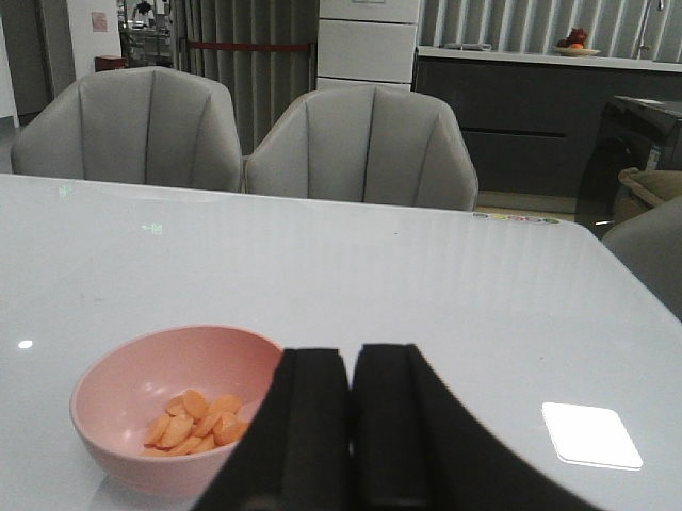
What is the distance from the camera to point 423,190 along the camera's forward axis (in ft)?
3.61

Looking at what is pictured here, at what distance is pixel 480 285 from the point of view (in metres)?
0.62

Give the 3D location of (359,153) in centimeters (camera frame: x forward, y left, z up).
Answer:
(116.8, -4.9, 20.0)

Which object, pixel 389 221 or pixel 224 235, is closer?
pixel 224 235

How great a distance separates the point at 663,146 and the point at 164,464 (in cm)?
174.7

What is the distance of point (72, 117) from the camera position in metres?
1.15

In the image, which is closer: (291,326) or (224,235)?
(291,326)

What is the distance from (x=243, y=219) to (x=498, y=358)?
441mm

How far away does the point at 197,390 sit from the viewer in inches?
15.37

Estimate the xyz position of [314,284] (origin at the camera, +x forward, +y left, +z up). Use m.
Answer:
(0.597, 0.026, -0.047)

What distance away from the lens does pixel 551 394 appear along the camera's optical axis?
17.20 inches

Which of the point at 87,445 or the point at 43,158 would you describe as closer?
the point at 87,445

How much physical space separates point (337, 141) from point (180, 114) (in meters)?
0.35

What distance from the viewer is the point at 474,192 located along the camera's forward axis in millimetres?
1021

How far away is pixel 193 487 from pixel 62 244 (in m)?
0.48

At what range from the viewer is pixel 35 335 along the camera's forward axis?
0.47m

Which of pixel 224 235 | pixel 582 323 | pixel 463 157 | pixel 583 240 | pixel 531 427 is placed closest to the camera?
pixel 531 427

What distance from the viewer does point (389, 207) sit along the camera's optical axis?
87.0 cm

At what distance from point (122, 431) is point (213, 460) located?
0.10 metres

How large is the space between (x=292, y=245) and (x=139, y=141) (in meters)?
0.67

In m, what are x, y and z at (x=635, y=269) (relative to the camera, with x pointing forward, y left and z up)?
(0.724, -0.407, -0.036)

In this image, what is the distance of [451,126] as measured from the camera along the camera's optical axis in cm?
109.0

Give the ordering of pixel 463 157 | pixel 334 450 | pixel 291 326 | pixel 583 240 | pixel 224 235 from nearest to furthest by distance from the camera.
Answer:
pixel 334 450
pixel 291 326
pixel 224 235
pixel 583 240
pixel 463 157
